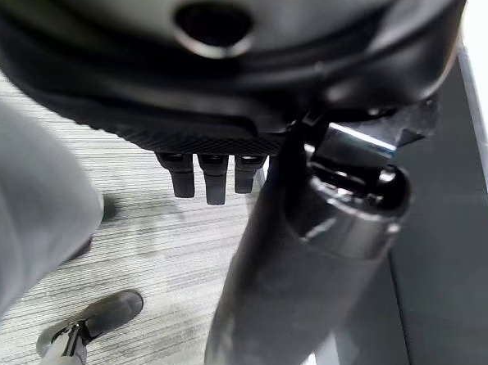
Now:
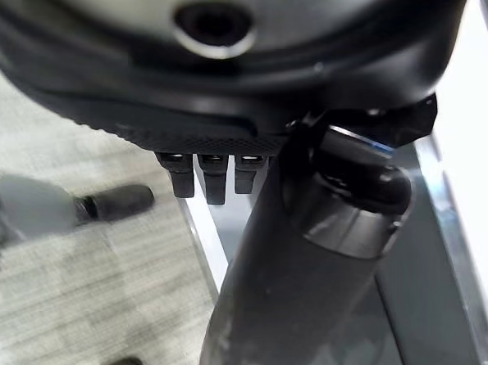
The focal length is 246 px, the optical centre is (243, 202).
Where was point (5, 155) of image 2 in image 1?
hidden
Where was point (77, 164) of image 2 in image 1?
hidden
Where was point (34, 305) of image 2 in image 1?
[116, 233]
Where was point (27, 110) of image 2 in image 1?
hidden
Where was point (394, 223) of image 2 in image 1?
on the gripper
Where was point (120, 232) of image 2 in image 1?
hidden
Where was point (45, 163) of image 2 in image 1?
hidden
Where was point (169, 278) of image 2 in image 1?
[223, 233]
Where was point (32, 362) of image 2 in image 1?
[105, 281]
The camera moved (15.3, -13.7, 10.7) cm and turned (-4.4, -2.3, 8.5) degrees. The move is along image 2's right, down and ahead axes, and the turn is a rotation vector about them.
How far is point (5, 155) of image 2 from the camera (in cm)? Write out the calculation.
Same point in image 1: hidden, so can't triangulate
Estimated depth ≈ 49.0 cm
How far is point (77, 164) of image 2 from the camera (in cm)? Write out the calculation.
Same point in image 1: hidden, so can't triangulate
Estimated depth ≈ 52.8 cm
